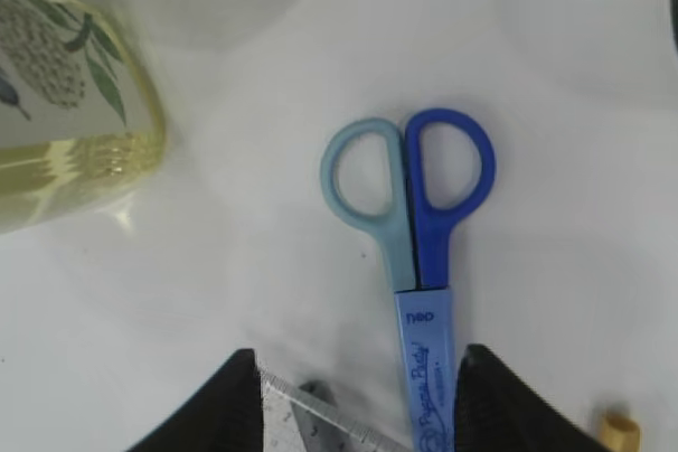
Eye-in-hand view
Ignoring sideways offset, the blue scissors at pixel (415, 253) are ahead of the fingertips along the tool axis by 5.8 centimeters.
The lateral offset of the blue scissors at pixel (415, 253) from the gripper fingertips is 2.0 centimeters to the right.
